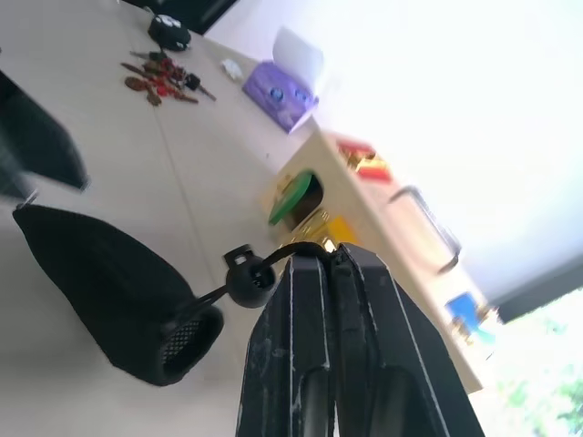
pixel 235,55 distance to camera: 72 cm
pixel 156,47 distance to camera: 51 cm
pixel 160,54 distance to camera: 48 cm
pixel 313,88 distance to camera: 62 cm
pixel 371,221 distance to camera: 33 cm
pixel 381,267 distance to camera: 8 cm
